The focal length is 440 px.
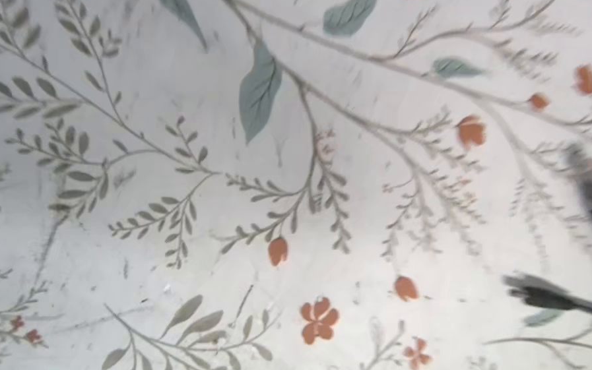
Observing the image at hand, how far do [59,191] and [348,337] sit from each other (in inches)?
4.76

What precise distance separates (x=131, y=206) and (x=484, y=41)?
0.17 m

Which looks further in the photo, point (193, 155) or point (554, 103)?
point (554, 103)

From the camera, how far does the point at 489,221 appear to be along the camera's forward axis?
0.645 feet

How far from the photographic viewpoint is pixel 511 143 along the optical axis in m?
0.20

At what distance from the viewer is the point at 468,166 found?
0.649 ft

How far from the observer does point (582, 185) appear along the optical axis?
20.4 centimetres

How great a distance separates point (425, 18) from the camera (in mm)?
202

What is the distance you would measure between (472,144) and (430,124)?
0.073 feet

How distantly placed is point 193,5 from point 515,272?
0.18 metres

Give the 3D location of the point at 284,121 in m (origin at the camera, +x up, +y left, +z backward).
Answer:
(0.025, 0.003, -0.190)

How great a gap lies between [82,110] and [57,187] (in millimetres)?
28

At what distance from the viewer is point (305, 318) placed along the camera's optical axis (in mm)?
183

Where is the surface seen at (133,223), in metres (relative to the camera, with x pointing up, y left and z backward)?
(-0.013, 0.058, -0.179)

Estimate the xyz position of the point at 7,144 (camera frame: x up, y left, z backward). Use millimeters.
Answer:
(14, 100, -177)

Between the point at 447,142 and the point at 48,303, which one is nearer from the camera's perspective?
the point at 48,303

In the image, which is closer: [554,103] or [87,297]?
[87,297]

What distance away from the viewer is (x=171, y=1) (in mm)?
189

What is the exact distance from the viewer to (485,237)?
196mm

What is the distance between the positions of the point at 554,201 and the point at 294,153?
0.13m

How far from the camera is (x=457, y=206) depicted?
195mm
